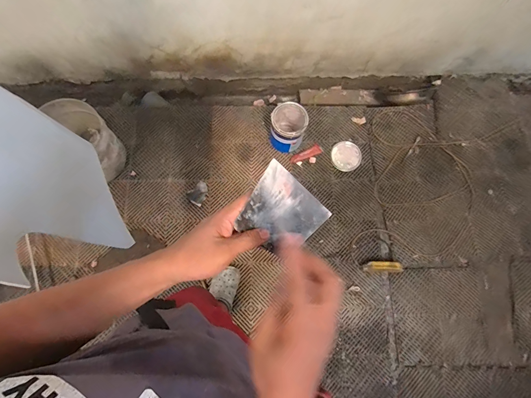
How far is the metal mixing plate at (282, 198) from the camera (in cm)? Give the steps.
Endpoints: (268, 163), (327, 220)
True size: about 11.1 cm
Size in pixels = sqrt((327 - 268)^2 + (220 - 163)^2) = 82 px
Focal length: about 310 px
Depth = focal length * true size / size in pixels = 310 * 11.1 / 82 = 42.0 cm
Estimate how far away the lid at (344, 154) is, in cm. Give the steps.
Endpoints: (330, 156), (361, 156)
True size: about 15.9 cm
Size in pixels = 361 - 330 = 31 px
Depth = focal length * true size / size in pixels = 310 * 15.9 / 31 = 159.0 cm
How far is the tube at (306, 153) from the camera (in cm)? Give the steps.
Endpoints: (290, 161), (321, 147)
True size: about 17.0 cm
Size in pixels = sqrt((321 - 290)^2 + (161 - 147)^2) = 34 px
Depth = focal length * true size / size in pixels = 310 * 17.0 / 34 = 155.0 cm
